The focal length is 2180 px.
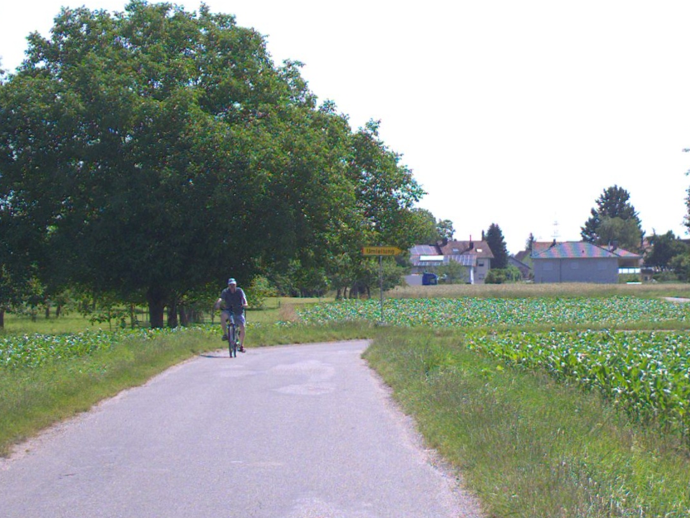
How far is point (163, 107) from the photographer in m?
76.3

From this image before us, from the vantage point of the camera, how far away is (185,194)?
7673 centimetres

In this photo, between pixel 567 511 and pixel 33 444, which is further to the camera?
pixel 33 444

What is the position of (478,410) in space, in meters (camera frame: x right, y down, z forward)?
(1.23, 1.38, 19.90)

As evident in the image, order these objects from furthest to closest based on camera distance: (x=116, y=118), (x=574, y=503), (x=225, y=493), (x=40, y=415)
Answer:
1. (x=116, y=118)
2. (x=40, y=415)
3. (x=225, y=493)
4. (x=574, y=503)

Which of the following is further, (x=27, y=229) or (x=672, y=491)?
(x=27, y=229)

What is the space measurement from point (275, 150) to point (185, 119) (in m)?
3.44

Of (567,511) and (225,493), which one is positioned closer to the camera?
(567,511)

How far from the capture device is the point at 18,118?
79.9 metres

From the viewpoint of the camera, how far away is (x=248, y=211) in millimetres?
76739

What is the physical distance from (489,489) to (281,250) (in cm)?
6318

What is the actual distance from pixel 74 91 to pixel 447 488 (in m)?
65.7

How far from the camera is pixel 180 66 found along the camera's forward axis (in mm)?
79431

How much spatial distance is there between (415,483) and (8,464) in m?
4.06

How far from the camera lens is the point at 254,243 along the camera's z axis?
258 feet

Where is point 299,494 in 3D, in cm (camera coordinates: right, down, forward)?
(-31, 160, 1499)

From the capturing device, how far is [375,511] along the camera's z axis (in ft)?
45.2

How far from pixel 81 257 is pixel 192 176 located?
5417 millimetres

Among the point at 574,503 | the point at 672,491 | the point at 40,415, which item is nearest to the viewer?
the point at 574,503

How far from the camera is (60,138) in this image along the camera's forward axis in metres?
79.5

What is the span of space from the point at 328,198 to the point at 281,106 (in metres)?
5.03

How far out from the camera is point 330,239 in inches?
3076

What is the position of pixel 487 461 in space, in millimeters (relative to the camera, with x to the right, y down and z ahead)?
(1074, 1521, 16443)
